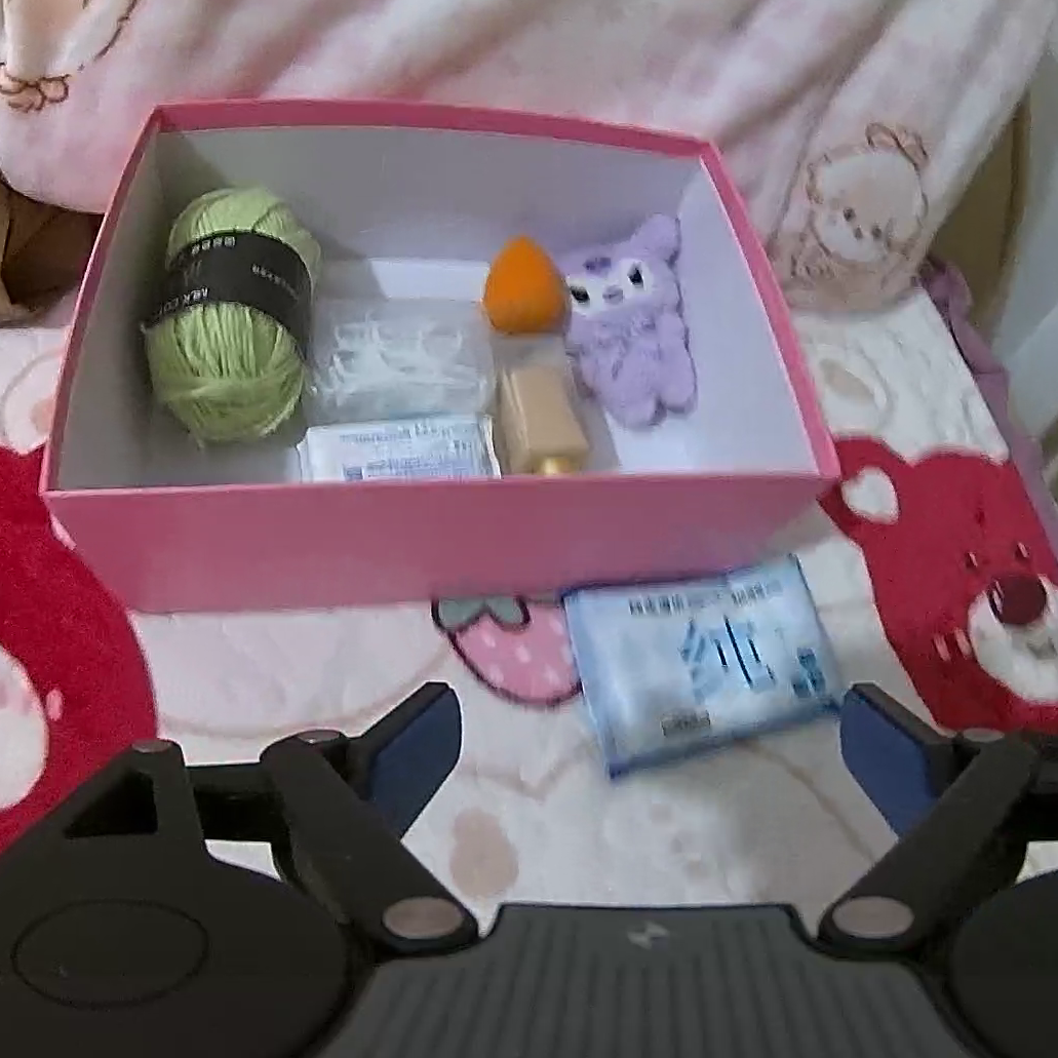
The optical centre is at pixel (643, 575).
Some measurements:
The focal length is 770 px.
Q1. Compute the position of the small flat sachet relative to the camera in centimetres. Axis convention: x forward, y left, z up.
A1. (32.7, 10.8, 3.1)

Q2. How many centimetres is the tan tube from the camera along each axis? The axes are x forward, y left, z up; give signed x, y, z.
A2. (35.1, 4.8, 5.0)

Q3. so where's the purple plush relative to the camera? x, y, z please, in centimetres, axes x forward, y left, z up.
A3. (38.8, 0.4, 9.5)

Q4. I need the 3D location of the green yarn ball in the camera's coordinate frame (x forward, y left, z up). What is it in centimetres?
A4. (27.3, 16.6, 7.4)

